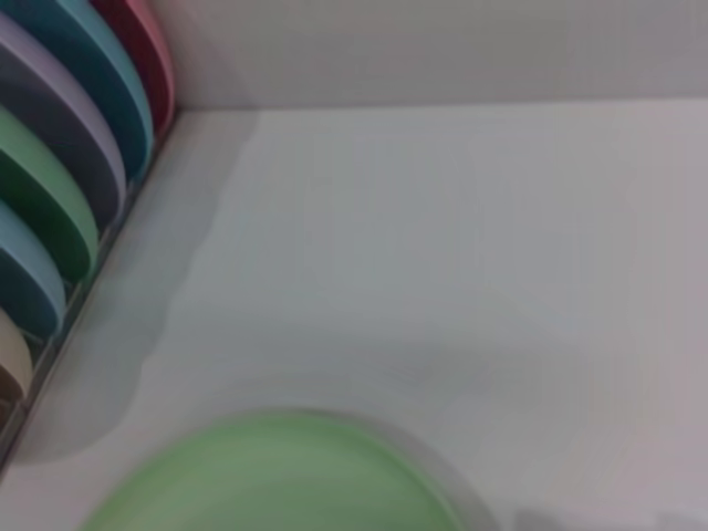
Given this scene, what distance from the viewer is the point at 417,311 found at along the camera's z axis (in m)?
0.326

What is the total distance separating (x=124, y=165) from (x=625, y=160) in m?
0.275

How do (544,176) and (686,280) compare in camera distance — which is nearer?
(686,280)

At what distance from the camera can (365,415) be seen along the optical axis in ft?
1.002

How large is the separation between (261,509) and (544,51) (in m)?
0.264

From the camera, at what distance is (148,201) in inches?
16.95

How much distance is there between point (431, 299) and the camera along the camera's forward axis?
1.074 feet

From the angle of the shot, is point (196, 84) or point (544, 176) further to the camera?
point (196, 84)

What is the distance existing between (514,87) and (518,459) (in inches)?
8.06

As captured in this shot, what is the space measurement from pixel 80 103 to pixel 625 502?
0.963 feet

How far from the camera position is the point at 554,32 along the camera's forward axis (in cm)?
33.9

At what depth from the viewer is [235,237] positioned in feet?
1.284

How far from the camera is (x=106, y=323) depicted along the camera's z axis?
1.266 feet

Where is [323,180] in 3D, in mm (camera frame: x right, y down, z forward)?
(-22, -51, 394)

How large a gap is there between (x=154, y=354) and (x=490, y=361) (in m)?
0.181

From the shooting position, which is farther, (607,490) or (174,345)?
(174,345)

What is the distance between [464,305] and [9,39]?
0.234 metres

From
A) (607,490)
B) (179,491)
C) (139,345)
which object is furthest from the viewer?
(139,345)

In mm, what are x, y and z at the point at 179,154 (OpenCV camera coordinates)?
(-121, -75, 447)

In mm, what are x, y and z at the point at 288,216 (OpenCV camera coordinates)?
(-42, -29, 387)

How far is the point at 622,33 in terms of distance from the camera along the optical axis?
0.330m

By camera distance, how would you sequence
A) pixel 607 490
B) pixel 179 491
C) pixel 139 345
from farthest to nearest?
pixel 139 345 → pixel 179 491 → pixel 607 490

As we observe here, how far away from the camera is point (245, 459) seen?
0.307 m
